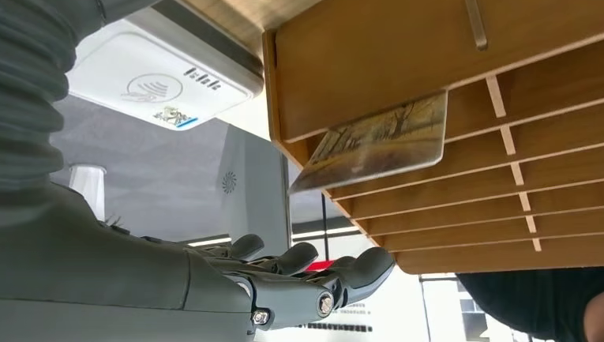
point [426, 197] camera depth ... 19.9 cm
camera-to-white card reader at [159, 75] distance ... 18.0 cm
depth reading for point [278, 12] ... 18.4 cm
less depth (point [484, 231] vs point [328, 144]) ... point [328, 144]
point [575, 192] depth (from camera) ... 17.8 cm
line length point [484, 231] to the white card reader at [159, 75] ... 21.5 cm
